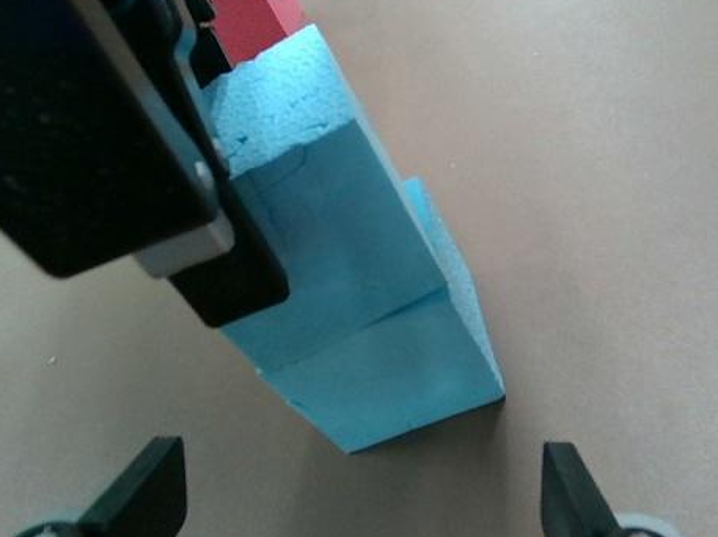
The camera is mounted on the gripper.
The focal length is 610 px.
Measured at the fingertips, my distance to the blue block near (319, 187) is 7.5 cm.
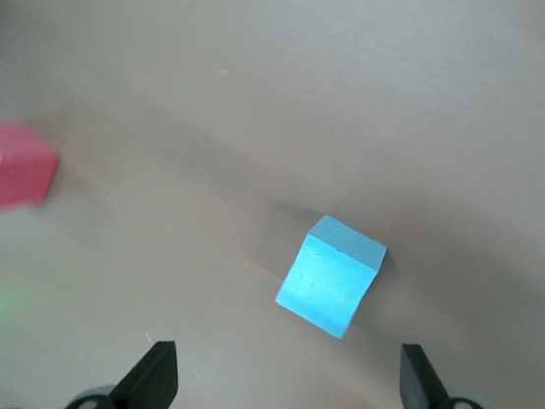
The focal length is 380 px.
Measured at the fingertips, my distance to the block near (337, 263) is 11.5 cm.
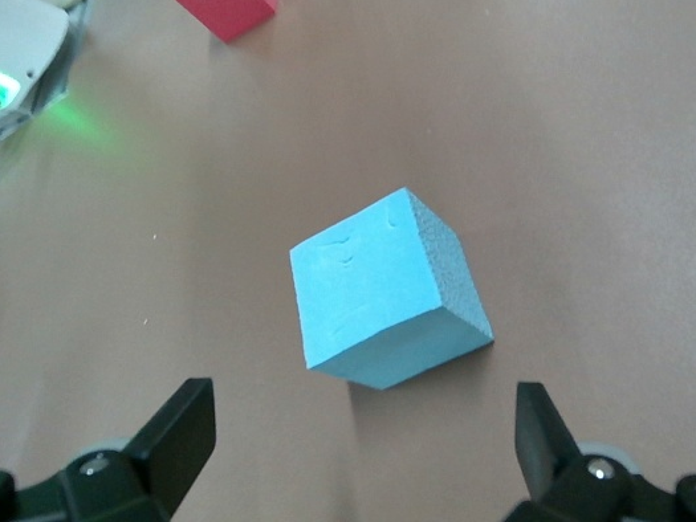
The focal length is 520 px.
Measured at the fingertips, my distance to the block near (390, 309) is 3.8 cm.
